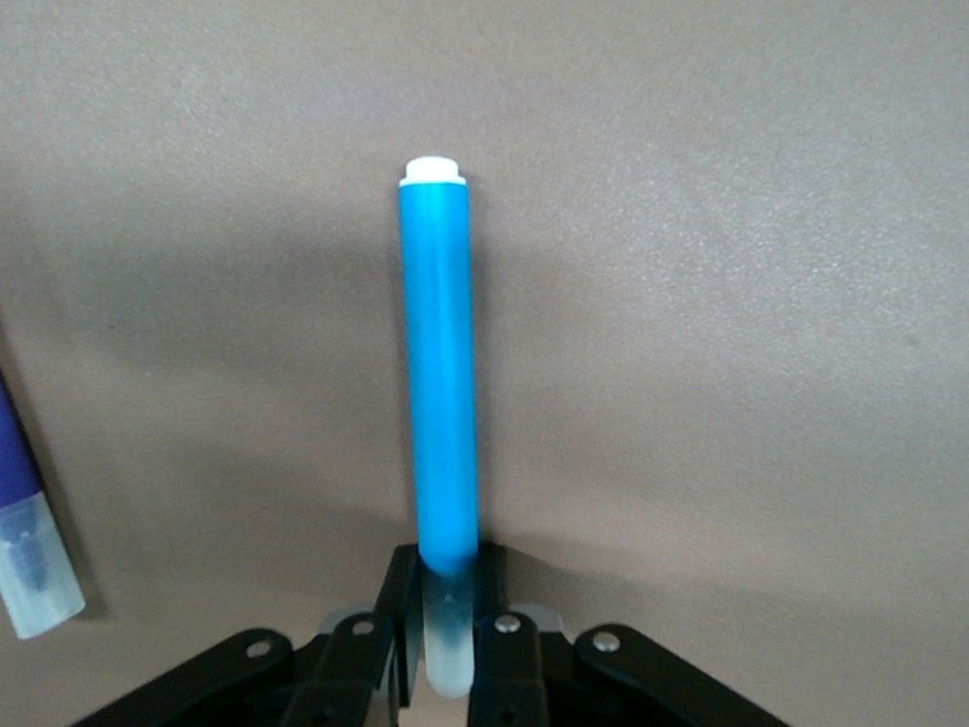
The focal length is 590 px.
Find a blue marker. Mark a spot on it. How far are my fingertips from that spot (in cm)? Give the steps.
Where the fingertips would meet: at (449, 579), depth ≈ 16.4 cm
Blue marker: at (439, 380), depth ≈ 13.3 cm
Ahead = object depth − fingertip depth = 13.3 − 16.4 = -3.1 cm
Right of the fingertips ≈ 0.0 cm
Down from the fingertips ≈ -5.6 cm
Total distance = √(ahead² + right² + down²) = √((-3.1)² + 0.0² + (-5.6)²) = 6.4 cm
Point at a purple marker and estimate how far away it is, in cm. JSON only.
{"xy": [28, 546], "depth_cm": 15.4}
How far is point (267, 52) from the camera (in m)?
0.14
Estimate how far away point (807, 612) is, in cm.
15.6
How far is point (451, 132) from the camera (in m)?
0.14
